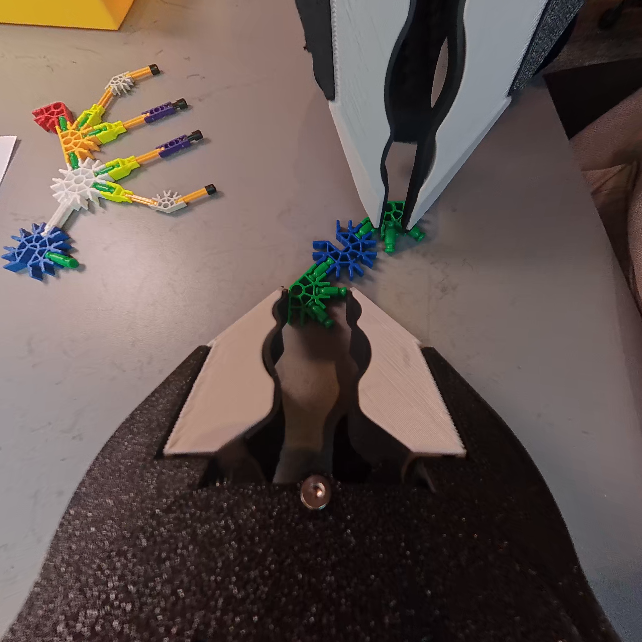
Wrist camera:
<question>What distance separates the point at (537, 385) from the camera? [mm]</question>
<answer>Somewhere near 138 mm.</answer>
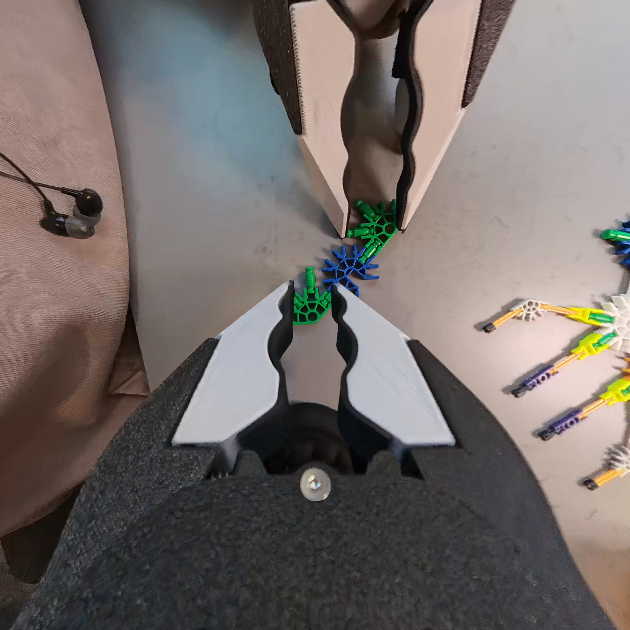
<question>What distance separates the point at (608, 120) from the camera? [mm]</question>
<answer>Somewhere near 169 mm.</answer>
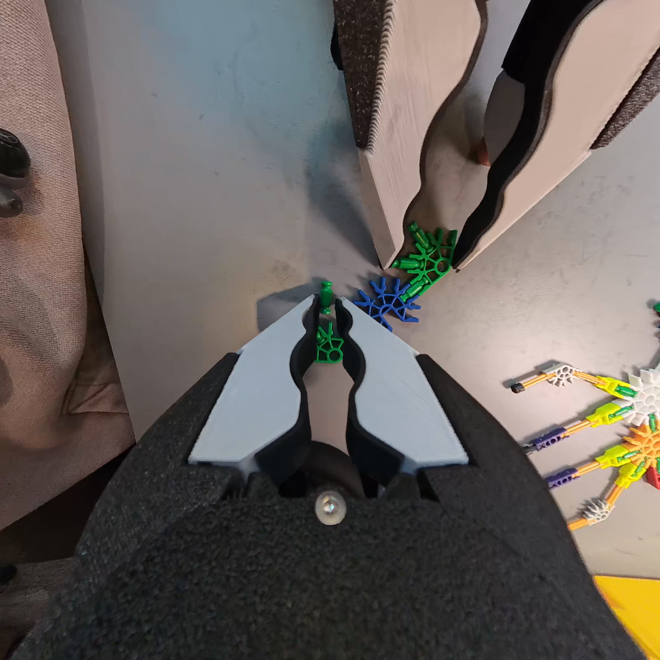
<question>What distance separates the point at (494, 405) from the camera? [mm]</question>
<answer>Somewhere near 179 mm.</answer>
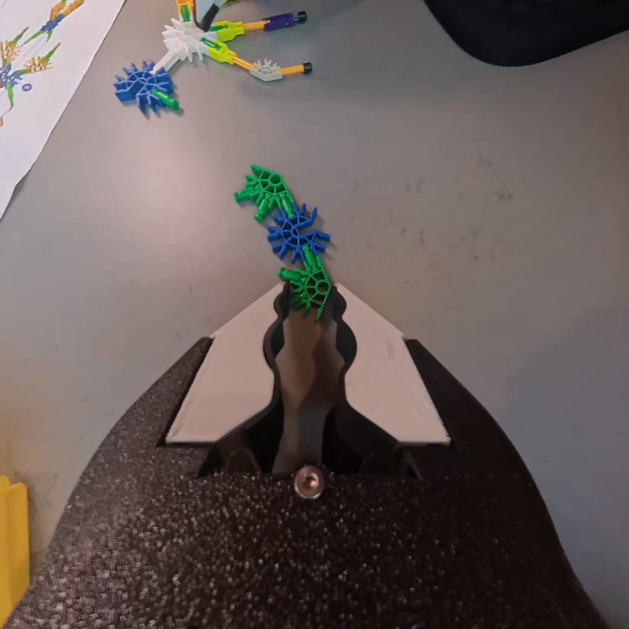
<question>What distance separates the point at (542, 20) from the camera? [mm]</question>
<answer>Somewhere near 178 mm.</answer>
